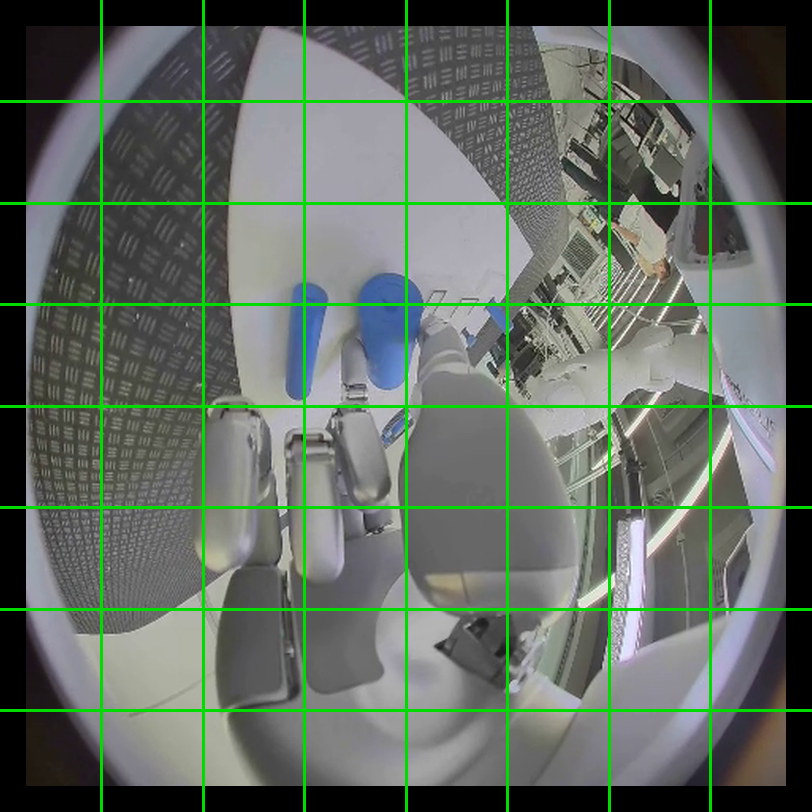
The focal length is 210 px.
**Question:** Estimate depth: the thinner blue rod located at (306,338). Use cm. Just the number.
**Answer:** 8.1

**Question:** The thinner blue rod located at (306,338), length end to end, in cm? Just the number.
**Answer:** 5.0

